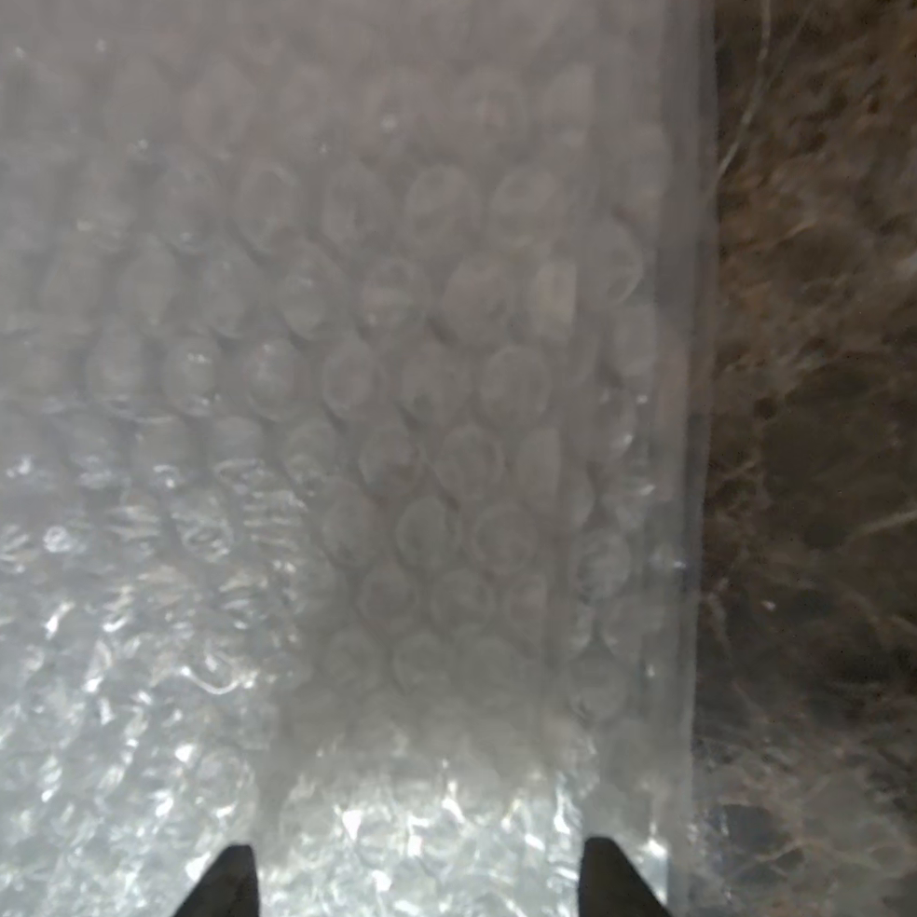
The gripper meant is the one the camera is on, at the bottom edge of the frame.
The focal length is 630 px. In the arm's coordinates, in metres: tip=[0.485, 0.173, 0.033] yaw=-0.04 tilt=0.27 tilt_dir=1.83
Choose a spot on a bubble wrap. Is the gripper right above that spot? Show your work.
Bubble wrap: at (113, 330)
Going straight down, the gripper lands at: (427, 816)
Error right in the picture ≈ -0.047 m
Error up in the picture ≈ 0.075 m
Picture right, in the arm's axes = (cos(yaw), sin(yaw)) = (cos(-0.04), sin(-0.04)) = (0.999, -0.040)
Picture up, in the arm's axes = (-sin(yaw), cos(yaw)) = (0.040, 0.999)
Move = error right * picture right + error up * picture up = -0.047 * (0.999, -0.040) + 0.075 * (0.040, 0.999) = (-0.044, 0.077) m
Goal = tip + move = (0.485, 0.173) + (-0.044, 0.077) = (0.441, 0.250) m
Distance to move = sqrt((-0.044)^2 + 0.077^2) = 0.089 m
Lined up (within 0.02 m)? 0.089 >= 0.02, so no
